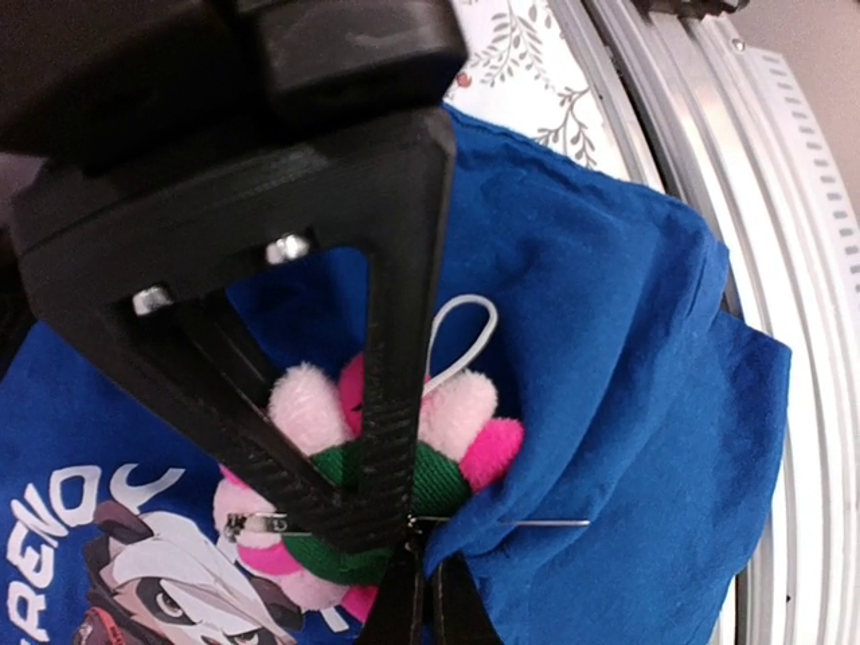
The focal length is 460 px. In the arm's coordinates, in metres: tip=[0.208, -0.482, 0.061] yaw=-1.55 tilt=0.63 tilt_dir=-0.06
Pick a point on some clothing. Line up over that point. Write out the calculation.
Clothing: at (647, 395)
Where the gripper would land: (427, 553)
Gap right in the picture ≈ 0.073 m
Gap up in the picture ≈ 0.033 m
Picture right, in the arm's axes = (cos(yaw), sin(yaw)) = (cos(-1.55), sin(-1.55)) = (0.021, -1.000)
Picture up, in the arm's axes = (-sin(yaw), cos(yaw)) = (1.000, 0.021)
Move = gap right × picture right + gap up × picture up = 0.073 × (0.021, -1.000) + 0.033 × (1.000, 0.021) = (0.035, -0.072) m
Target = tip + move = (0.208, -0.482) + (0.035, -0.072) = (0.243, -0.554) m
Length of the move = √(0.035² + (-0.072)²) = 0.080 m
Lined up before the move (within 0.02 m)? 0.080 ≥ 0.02, so no
